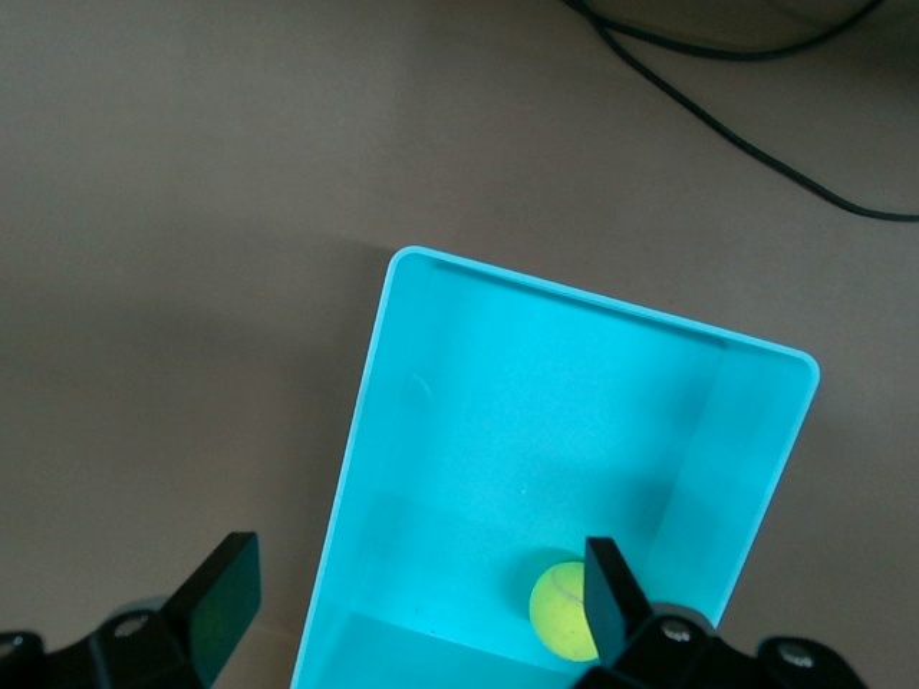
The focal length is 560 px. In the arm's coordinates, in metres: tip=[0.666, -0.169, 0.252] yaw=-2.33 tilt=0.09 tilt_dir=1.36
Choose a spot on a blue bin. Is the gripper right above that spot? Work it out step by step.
Blue bin: pixel (537, 415)
Spot straight below the gripper: (472, 372)
Offset right in the image: about 0.049 m
Offset up in the image: about -0.032 m
Image right, in the arm's axes = (cos(yaw), sin(yaw)) = (cos(-2.33), sin(-2.33)) = (-0.688, -0.725)
Image up, in the arm's axes = (-sin(yaw), cos(yaw)) = (0.725, -0.688)
Move = offset right * image right + offset up * image up = 0.049 * (-0.688, -0.725) + (-0.032) * (0.725, -0.688) = (-0.057, -0.014) m
Target = tip + move = (0.666, -0.169) + (-0.057, -0.014) = (0.609, -0.183) m
Length of the move = sqrt((-0.057)^2 + (-0.014)^2) = 0.059 m
Lined up (within 0.02 m)? 0.059 >= 0.02, so no
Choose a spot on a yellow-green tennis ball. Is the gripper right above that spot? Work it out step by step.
Yellow-green tennis ball: pixel (556, 599)
Spot straight below the gripper: (472, 372)
Offset right in the image: about 0.061 m
Offset up in the image: about -0.154 m
Image right, in the arm's axes = (cos(yaw), sin(yaw)) = (cos(-2.33), sin(-2.33)) = (-0.688, -0.725)
Image up, in the arm's axes = (-sin(yaw), cos(yaw)) = (0.725, -0.688)
Move = offset right * image right + offset up * image up = 0.061 * (-0.688, -0.725) + (-0.154) * (0.725, -0.688) = (-0.154, 0.062) m
Target = tip + move = (0.666, -0.169) + (-0.154, 0.062) = (0.512, -0.107) m
Length of the move = sqrt((-0.154)^2 + 0.062^2) = 0.166 m
Lined up (within 0.02 m)? 0.166 >= 0.02, so no
